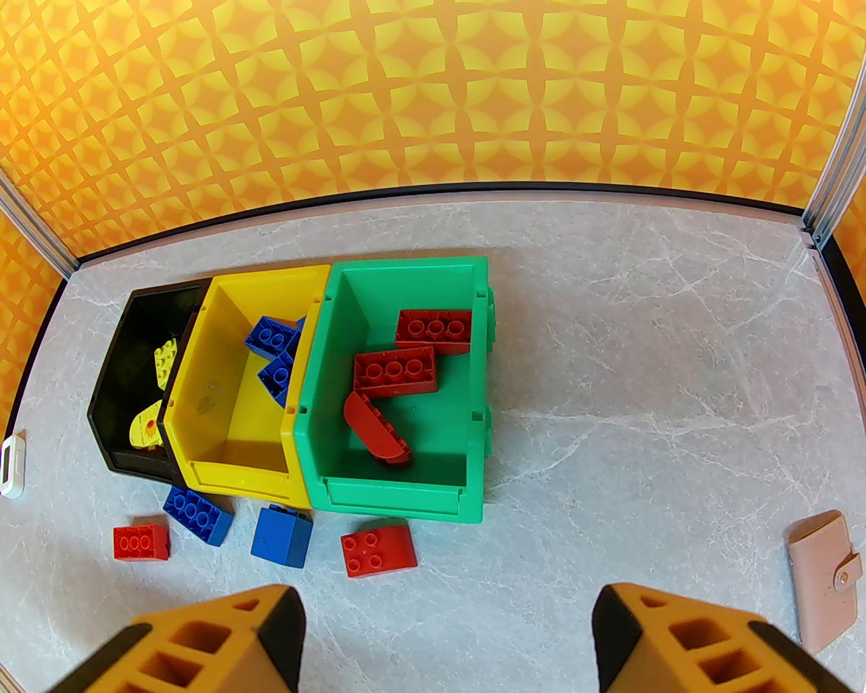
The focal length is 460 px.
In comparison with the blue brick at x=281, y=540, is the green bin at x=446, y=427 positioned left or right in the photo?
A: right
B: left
A
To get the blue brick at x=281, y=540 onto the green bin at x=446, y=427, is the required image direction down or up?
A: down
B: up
B
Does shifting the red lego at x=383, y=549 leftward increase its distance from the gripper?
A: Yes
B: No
A
